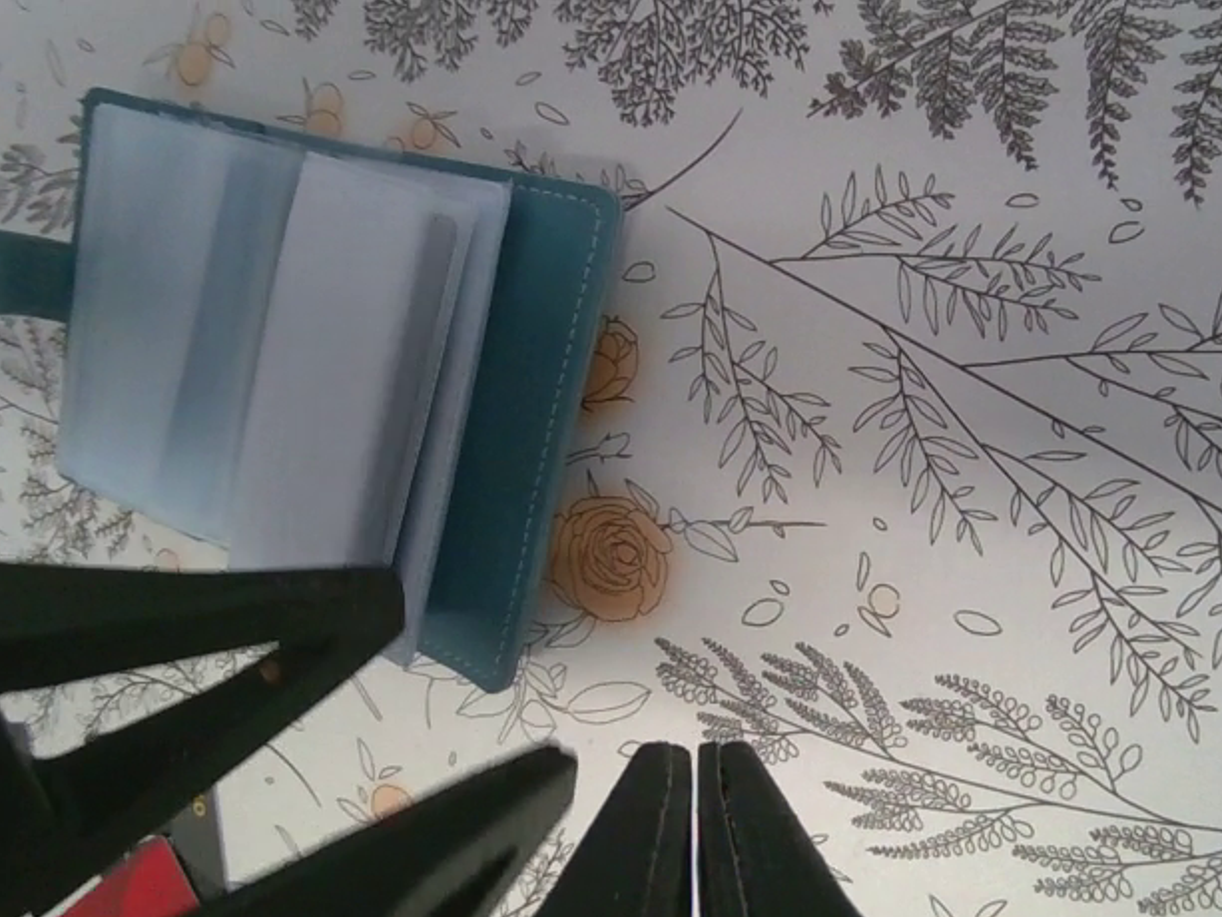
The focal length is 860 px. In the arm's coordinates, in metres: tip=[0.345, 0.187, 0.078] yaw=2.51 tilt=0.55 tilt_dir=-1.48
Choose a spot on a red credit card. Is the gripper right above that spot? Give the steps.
Red credit card: at (142, 894)
Going straight down, the gripper lands at: (853, 652)
Gap right in the picture ≈ -0.205 m
Gap up in the picture ≈ -0.087 m
Picture right, in the arm's axes = (cos(yaw), sin(yaw)) = (cos(2.51), sin(2.51)) = (-0.807, 0.590)
Picture up, in the arm's axes = (-sin(yaw), cos(yaw)) = (-0.590, -0.807)
Move = gap right * picture right + gap up * picture up = -0.205 * (-0.807, 0.590) + (-0.087) * (-0.590, -0.807) = (0.217, -0.051) m
Target = tip + move = (0.345, 0.187) + (0.217, -0.051) = (0.562, 0.136) m
Distance to move = sqrt(0.217^2 + (-0.051)^2) = 0.223 m
Lined up (within 0.02 m)? 0.223 >= 0.02, so no
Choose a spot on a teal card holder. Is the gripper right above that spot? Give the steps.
Teal card holder: at (12, 268)
Going straight down, the gripper lands at: (853, 652)
Gap right in the picture ≈ -0.197 m
Gap up in the picture ≈ 0.085 m
Picture right, in the arm's axes = (cos(yaw), sin(yaw)) = (cos(2.51), sin(2.51)) = (-0.807, 0.590)
Picture up, in the arm's axes = (-sin(yaw), cos(yaw)) = (-0.590, -0.807)
Move = gap right * picture right + gap up * picture up = -0.197 * (-0.807, 0.590) + 0.085 * (-0.590, -0.807) = (0.109, -0.185) m
Target = tip + move = (0.345, 0.187) + (0.109, -0.185) = (0.454, 0.002) m
Distance to move = sqrt(0.109^2 + (-0.185)^2) = 0.215 m
Lined up (within 0.02 m)? 0.215 >= 0.02, so no
